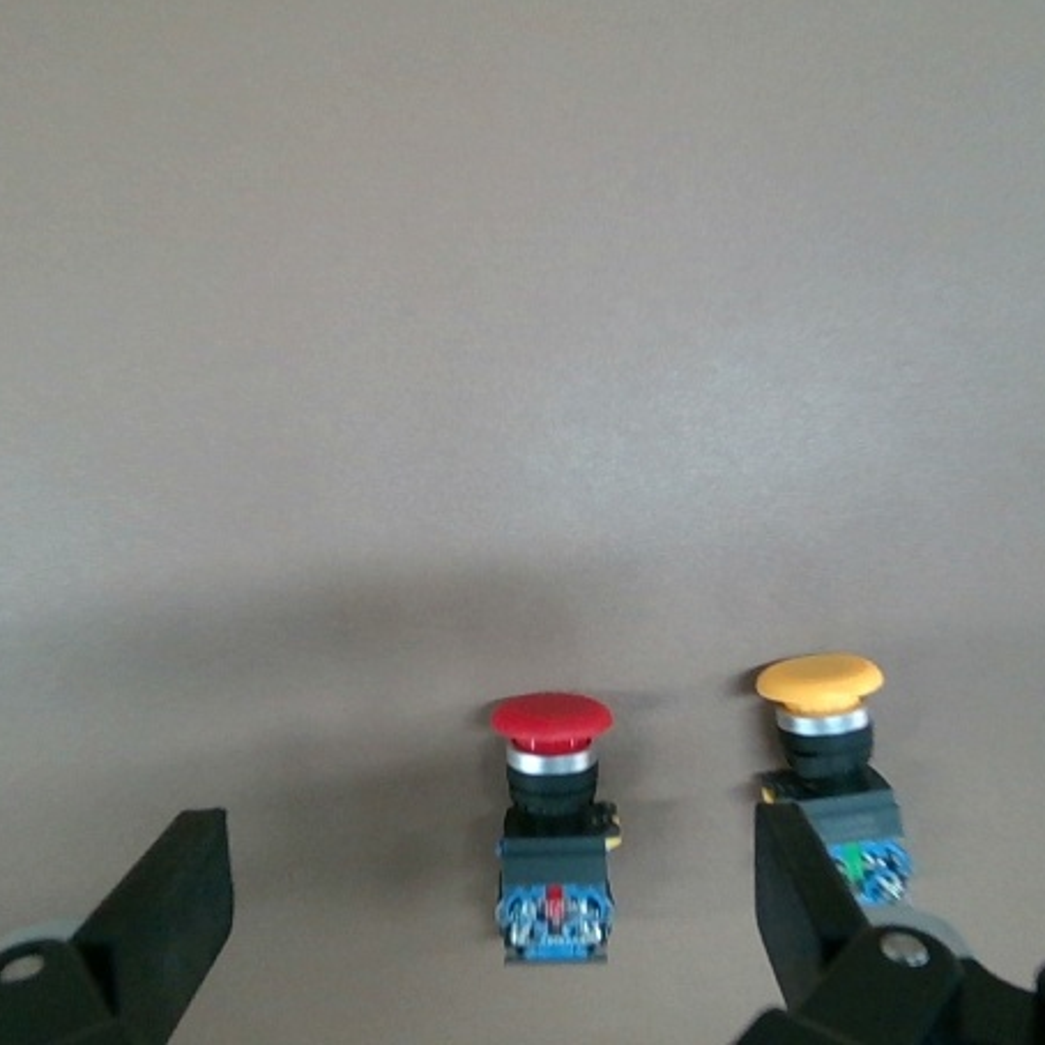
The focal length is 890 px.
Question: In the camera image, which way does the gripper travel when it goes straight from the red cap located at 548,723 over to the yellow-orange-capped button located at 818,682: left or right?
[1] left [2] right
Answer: [2] right

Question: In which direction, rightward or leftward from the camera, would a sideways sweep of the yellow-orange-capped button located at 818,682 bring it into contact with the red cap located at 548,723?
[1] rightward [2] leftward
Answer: [2] leftward

